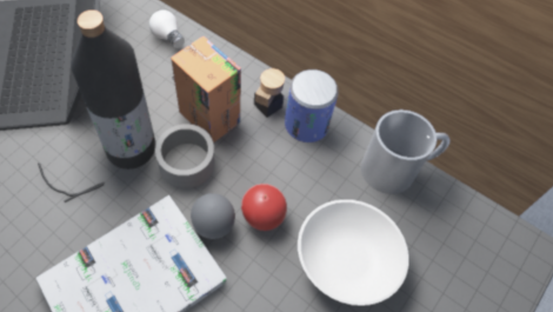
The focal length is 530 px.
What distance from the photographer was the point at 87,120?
0.902 metres

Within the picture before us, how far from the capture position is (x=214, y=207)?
2.530ft

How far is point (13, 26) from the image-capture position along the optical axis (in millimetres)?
980

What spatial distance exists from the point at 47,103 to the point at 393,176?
0.594 m

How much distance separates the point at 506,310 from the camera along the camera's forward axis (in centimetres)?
80.7

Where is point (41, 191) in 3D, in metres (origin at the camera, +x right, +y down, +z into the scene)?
(-0.384, 0.059, 0.831)

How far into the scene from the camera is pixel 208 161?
2.714 ft

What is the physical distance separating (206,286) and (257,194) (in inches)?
5.85

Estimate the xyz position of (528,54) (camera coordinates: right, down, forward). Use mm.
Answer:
(467, -194, 1076)

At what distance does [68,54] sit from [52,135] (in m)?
0.175

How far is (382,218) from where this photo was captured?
0.815m

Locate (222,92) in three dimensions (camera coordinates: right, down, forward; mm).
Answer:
(-83, -97, 800)

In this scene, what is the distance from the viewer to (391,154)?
785 millimetres

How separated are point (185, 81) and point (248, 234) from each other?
25.4 cm

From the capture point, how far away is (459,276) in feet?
2.704

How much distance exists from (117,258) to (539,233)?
624mm

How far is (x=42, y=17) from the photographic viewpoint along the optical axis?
3.270ft
